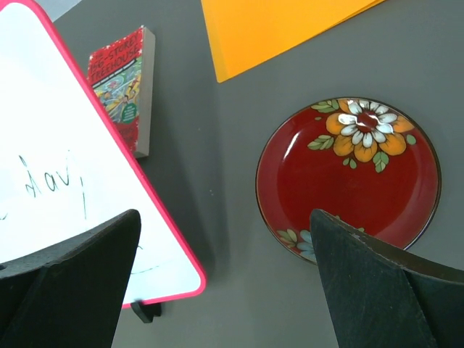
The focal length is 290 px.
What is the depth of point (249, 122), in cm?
33.3
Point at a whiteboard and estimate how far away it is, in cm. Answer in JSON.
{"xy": [71, 175], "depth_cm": 26.3}
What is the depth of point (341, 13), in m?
0.302
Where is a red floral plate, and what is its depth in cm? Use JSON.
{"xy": [350, 157], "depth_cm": 26.3}
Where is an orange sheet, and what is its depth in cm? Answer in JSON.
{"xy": [250, 32], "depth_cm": 35.5}
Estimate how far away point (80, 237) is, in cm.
10.2
